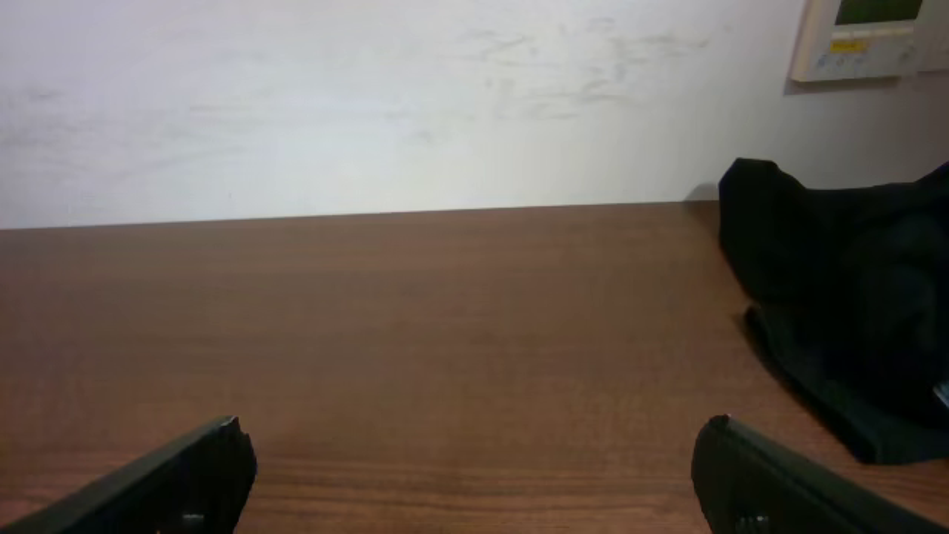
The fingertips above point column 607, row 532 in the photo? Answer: yes
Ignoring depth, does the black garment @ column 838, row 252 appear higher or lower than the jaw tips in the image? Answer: higher
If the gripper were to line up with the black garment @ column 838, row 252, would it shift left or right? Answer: right
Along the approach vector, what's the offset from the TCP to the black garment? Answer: about 26.8 cm
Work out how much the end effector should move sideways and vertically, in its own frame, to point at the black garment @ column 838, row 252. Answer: 28.2 cm to the right, 7.3 cm down
